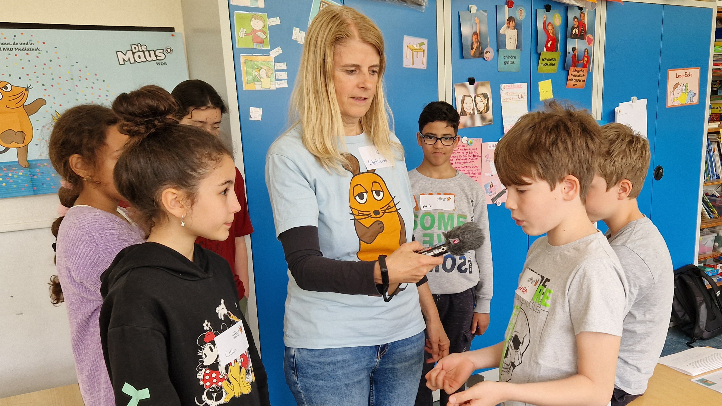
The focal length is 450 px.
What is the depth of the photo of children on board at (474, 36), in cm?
242.6
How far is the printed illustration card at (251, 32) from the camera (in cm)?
189.7
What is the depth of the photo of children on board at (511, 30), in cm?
251.8
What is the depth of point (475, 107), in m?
2.496
